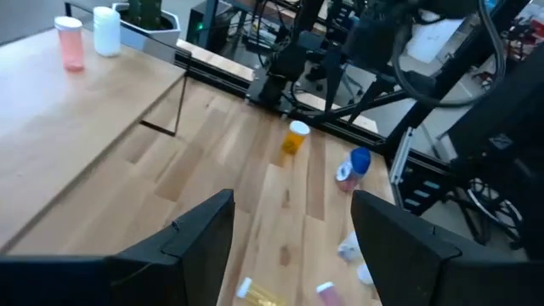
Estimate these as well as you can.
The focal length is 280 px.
fingertip offset to the pink bottle at (x=69, y=25) (inches; use signs: + is right and up and forward): [-10, 4, 10]
